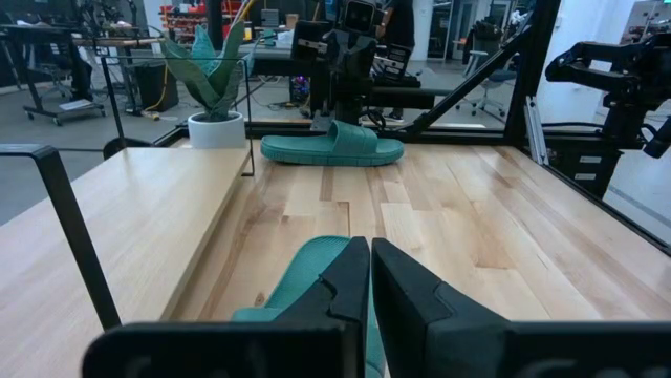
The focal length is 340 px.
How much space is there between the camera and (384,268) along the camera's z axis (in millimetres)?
84

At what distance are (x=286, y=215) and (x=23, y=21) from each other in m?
4.22

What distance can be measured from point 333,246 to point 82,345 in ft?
0.63

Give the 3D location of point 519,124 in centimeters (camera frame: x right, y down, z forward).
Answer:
(37.6, -14.0, 70.0)

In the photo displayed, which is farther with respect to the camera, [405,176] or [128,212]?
[405,176]

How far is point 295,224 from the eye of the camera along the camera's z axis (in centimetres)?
43.0

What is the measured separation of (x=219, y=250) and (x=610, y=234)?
0.48 m

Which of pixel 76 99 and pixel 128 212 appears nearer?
pixel 128 212

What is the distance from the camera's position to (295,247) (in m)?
0.39

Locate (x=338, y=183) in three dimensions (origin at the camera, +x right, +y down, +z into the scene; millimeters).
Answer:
(0, -14, 534)

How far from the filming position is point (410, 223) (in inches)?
17.29

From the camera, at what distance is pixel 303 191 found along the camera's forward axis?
507mm

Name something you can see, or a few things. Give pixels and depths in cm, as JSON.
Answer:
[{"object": "teal slide", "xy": [304, 275], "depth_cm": 27.6}, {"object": "white pot", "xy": [217, 132], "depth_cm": 57.1}]

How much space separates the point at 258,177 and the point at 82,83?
388.7 centimetres

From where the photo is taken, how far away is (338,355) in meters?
0.04

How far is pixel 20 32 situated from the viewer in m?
3.10

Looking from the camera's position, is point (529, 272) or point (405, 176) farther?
point (405, 176)

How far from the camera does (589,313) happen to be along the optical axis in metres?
0.31
